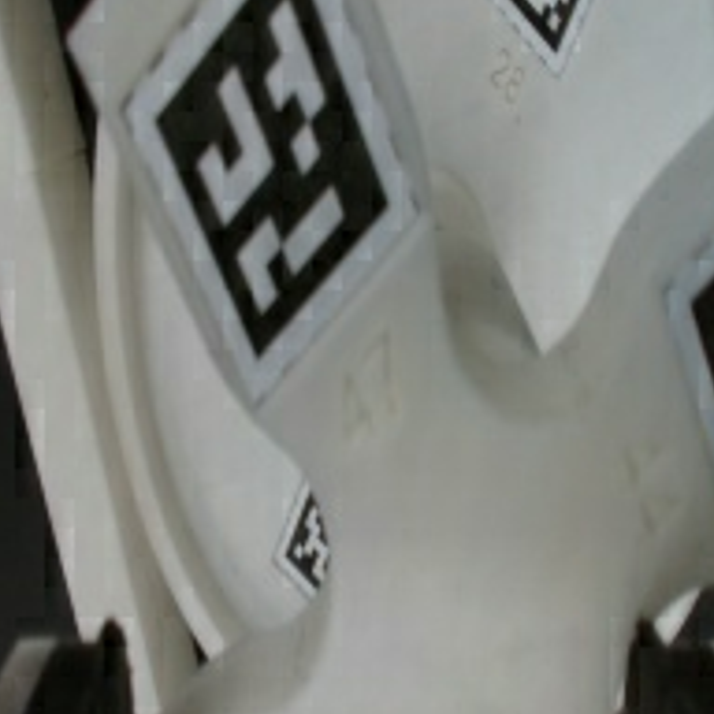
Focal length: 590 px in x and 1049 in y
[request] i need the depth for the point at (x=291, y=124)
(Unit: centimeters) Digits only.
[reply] 7.0
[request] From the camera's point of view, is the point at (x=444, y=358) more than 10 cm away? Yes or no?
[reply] No
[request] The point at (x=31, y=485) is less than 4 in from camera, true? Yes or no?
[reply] No
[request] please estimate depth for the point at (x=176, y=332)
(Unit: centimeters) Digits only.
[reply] 19.2
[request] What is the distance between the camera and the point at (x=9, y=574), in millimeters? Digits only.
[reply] 216
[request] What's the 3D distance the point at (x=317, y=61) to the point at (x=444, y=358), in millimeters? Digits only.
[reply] 26
